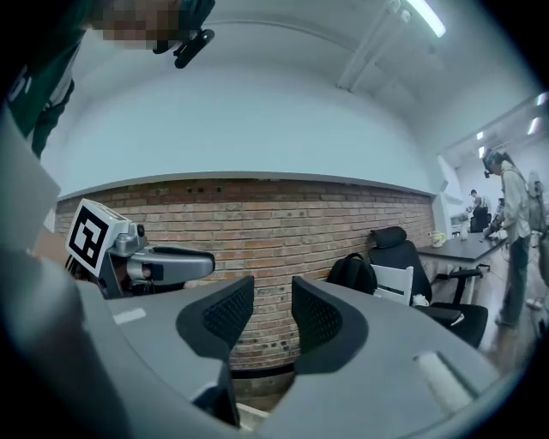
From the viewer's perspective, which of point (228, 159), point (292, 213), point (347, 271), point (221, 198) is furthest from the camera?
point (292, 213)

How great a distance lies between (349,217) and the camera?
0.916 meters

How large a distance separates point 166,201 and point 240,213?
50.2 centimetres

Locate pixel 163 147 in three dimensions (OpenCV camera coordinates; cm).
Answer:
(-71.2, -42.5, 61.5)

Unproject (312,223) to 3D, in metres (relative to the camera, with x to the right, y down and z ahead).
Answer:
(0.252, 0.060, 0.846)

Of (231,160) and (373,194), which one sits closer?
(231,160)

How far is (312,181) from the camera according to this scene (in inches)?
35.73

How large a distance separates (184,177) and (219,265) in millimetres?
558

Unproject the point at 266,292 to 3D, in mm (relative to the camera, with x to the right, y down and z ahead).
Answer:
(-53, 471, 705)

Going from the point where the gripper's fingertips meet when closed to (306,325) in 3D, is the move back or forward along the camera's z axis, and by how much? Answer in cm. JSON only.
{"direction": "back", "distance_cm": 2.8}

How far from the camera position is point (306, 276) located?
2.521 ft

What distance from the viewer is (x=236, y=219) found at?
75.8cm

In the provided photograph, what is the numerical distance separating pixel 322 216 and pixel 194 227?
83.2 centimetres

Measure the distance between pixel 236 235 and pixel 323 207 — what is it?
0.617 m

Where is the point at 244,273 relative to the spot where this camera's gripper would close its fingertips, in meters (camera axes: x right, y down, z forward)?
(-0.175, 0.296, 0.599)

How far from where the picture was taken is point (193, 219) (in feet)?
2.315

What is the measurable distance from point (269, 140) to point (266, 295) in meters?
0.962

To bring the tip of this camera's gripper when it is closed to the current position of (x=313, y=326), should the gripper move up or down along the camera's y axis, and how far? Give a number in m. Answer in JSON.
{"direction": "down", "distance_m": 0.026}

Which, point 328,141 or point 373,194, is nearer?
point 328,141

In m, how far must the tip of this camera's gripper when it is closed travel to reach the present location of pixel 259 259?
0.672

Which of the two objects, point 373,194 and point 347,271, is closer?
point 347,271

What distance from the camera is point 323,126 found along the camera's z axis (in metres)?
0.881

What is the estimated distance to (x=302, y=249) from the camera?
799 millimetres

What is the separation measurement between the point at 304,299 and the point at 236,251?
698mm

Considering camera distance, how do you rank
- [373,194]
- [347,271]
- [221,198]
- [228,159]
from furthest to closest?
[373,194]
[221,198]
[228,159]
[347,271]

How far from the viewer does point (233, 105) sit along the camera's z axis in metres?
0.765

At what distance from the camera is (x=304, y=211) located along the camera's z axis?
2.789ft
